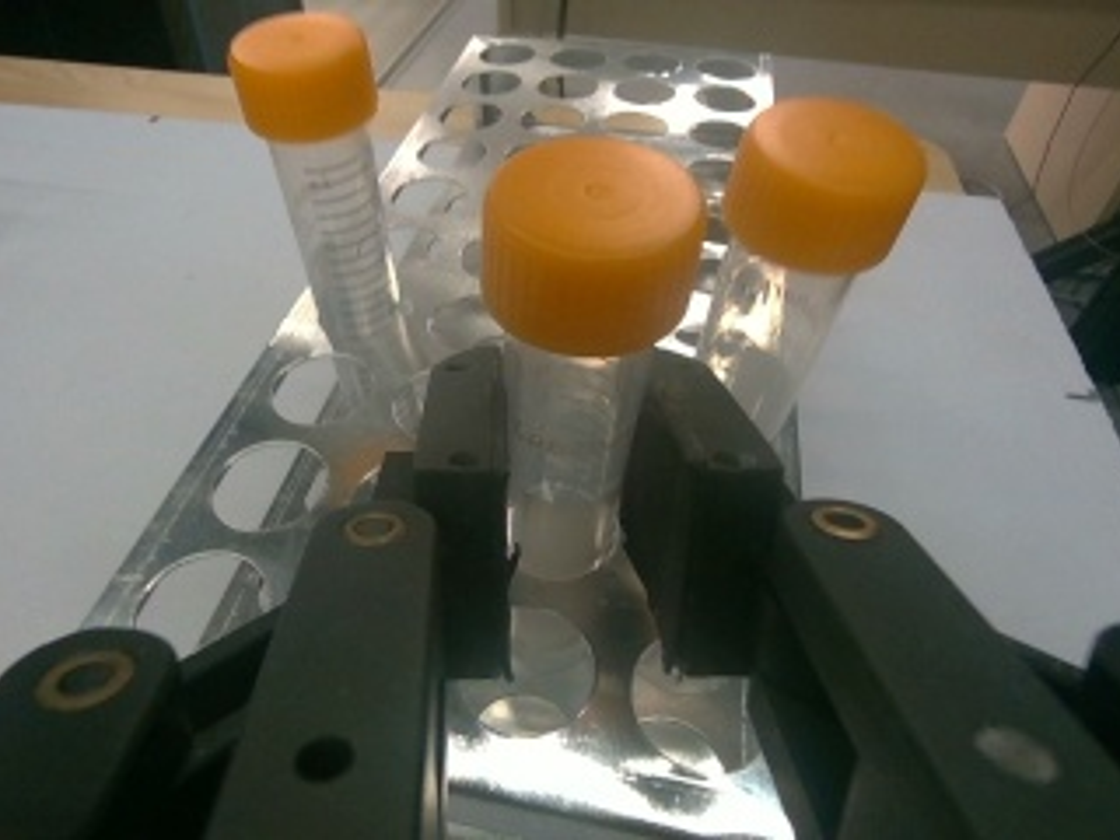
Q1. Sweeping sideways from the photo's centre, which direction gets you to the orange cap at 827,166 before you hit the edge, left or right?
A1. right

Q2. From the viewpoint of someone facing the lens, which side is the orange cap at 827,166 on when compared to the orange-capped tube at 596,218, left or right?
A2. left

